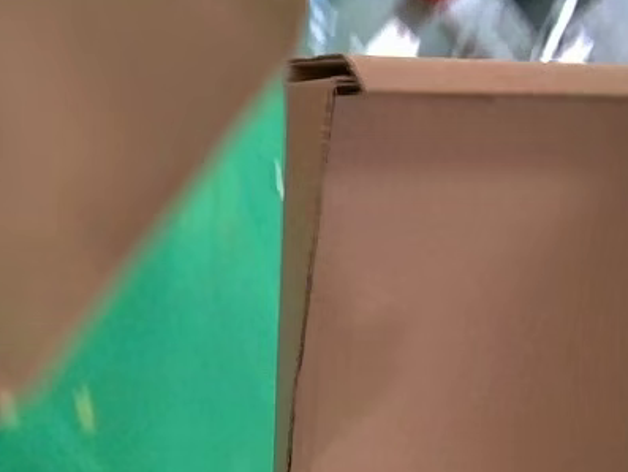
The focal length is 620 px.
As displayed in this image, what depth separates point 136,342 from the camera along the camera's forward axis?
0.45 meters

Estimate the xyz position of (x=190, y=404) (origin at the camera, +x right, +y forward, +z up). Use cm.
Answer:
(-9.5, 46.1, -12.9)

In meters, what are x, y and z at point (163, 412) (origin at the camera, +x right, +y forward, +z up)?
(-0.109, 0.435, -0.128)

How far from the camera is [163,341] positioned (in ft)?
1.56

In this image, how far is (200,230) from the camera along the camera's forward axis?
0.60 meters

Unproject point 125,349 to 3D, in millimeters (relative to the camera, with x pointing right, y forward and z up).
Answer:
(-138, 441, -83)

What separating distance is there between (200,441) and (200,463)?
1.8 centimetres

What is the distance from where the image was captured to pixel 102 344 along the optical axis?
426 millimetres

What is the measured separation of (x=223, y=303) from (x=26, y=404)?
0.23 meters

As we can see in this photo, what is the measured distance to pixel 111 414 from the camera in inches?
15.71

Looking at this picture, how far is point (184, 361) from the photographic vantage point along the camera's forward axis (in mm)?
480

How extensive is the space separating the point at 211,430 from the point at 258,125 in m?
0.48

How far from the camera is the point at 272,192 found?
30.12 inches

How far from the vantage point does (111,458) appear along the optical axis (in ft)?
1.25

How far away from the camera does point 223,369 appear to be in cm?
51.4
